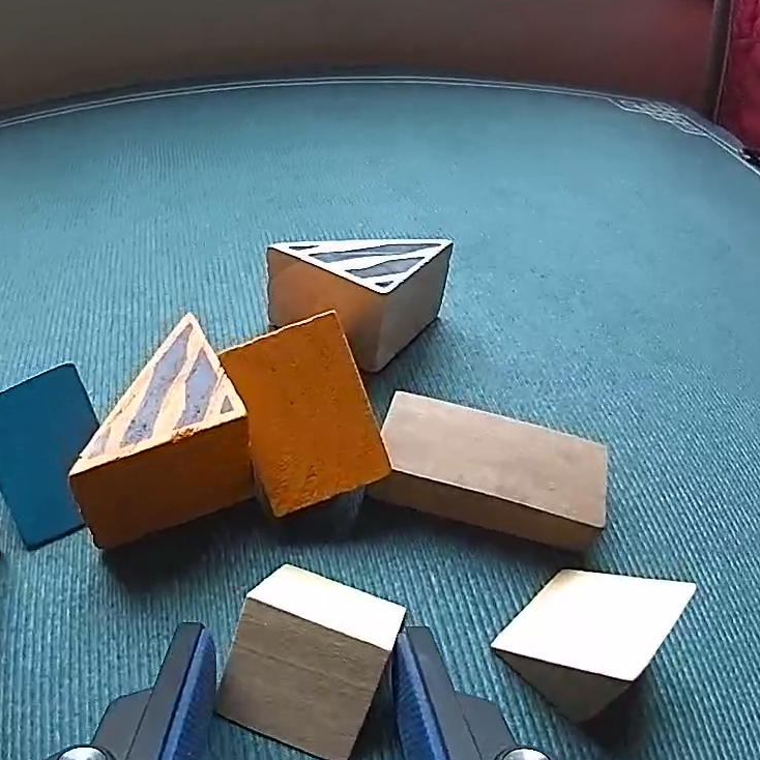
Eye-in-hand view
<question>Tap the orange striped wedge on its right side, camera view. Does the orange striped wedge end up farther or closer, relative to the small plain wooden block located at column 311, row 673?</question>
<answer>Farther.</answer>
<question>To grab the orange striped wedge from the side while staying clear of the small plain wooden block located at column 311, row 673, approach from its left or right side, camera's view?</question>
<answer>Left.</answer>
<question>Cropping away the lower part of the picture bit by bit, which of the small plain wooden block located at column 311, row 673 or the orange striped wedge is the last to remain?</question>
<answer>The orange striped wedge.</answer>
